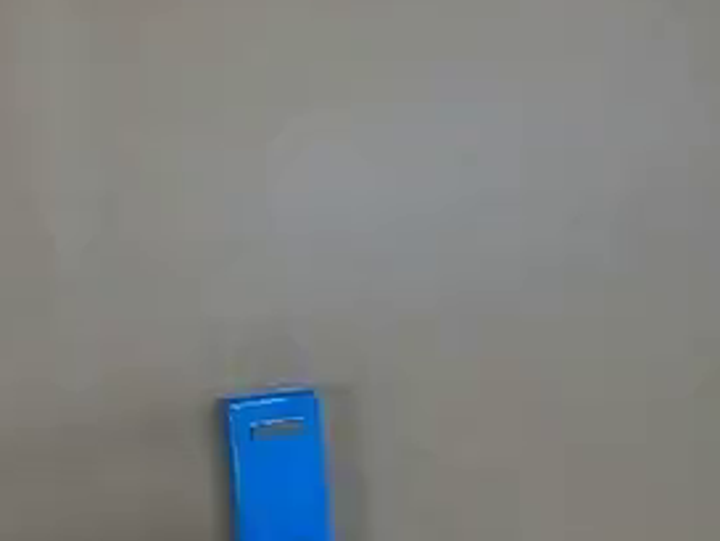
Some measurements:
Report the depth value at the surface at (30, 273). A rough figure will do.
about 0.59 meters
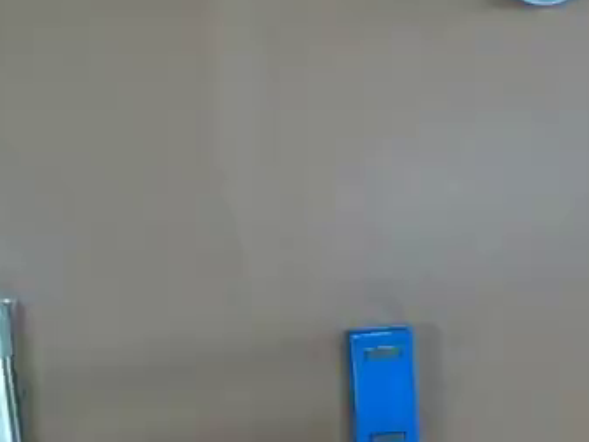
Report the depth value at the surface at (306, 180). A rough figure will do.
about 0.60 meters
